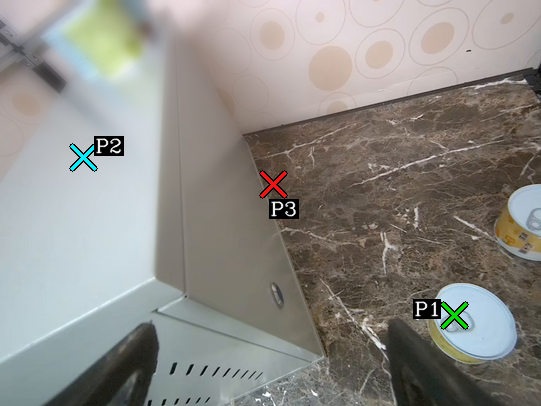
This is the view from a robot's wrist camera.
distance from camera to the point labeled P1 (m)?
0.282 meters.

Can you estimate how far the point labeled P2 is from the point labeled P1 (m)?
0.411 meters.

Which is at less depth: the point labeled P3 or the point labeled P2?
The point labeled P2.

